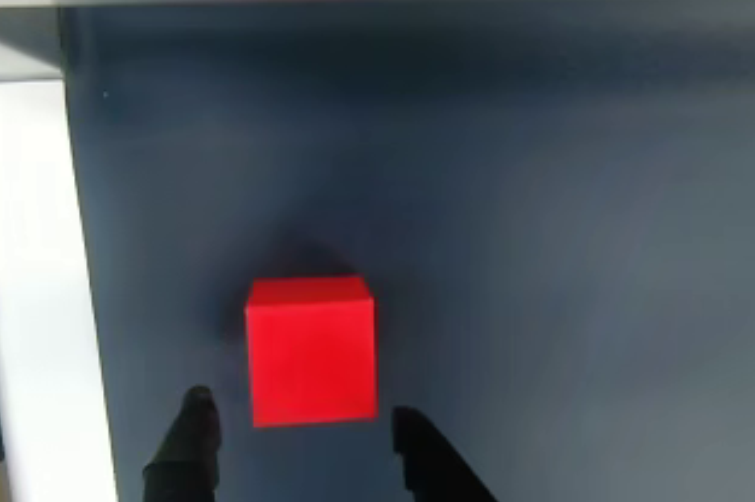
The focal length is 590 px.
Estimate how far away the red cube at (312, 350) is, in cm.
14.4
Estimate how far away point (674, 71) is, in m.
0.18
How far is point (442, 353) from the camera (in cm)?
18.3
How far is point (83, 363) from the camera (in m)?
0.18
